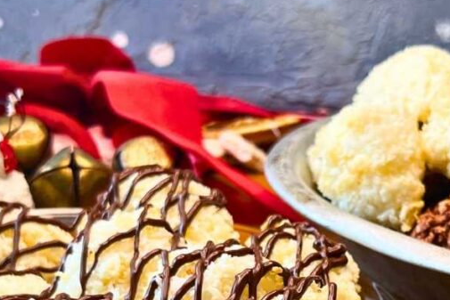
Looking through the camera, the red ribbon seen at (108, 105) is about 611 mm away.
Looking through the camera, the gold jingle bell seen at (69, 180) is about 524 mm away.
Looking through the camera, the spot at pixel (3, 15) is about 679 mm away.
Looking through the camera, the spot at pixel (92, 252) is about 425 mm away.
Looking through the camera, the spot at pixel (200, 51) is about 682 mm away.
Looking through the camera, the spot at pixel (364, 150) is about 476 mm away.
